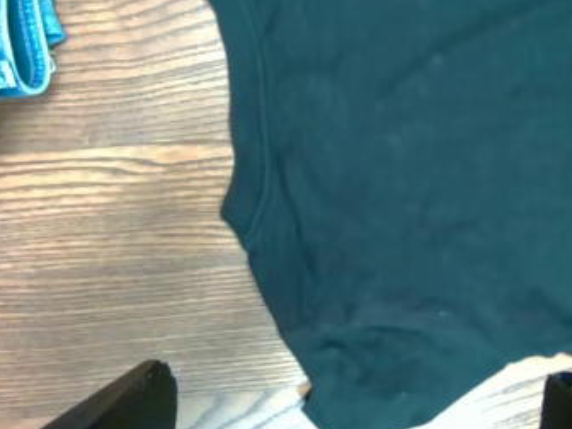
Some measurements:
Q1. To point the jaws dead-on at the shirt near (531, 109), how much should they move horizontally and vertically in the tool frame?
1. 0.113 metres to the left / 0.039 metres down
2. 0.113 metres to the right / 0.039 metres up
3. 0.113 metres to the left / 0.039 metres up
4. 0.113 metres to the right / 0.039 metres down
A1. 4.

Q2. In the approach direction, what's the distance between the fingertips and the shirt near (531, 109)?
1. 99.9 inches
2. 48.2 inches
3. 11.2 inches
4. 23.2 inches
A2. 3.

